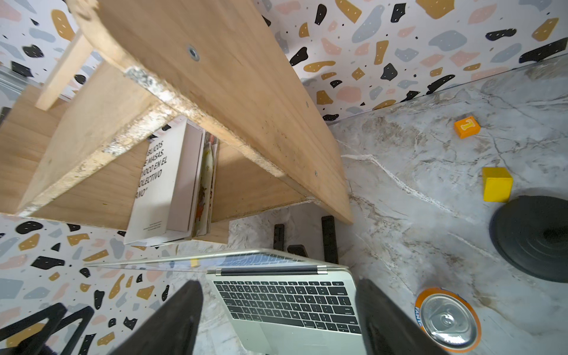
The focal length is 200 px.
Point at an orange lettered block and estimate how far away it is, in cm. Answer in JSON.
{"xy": [466, 127], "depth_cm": 37.7}
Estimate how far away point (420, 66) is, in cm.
41.3
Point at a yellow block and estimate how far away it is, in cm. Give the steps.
Location: (498, 179)
Opposite edges: (497, 167), (497, 201)
Apparent size = 201 - 167 = 34 px
Actual size ~ 5.5 cm
Distance = focal length * actual size / apparent size = 200 * 5.5 / 34 = 32.4 cm
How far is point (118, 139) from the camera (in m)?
0.15
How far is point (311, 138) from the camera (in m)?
0.32
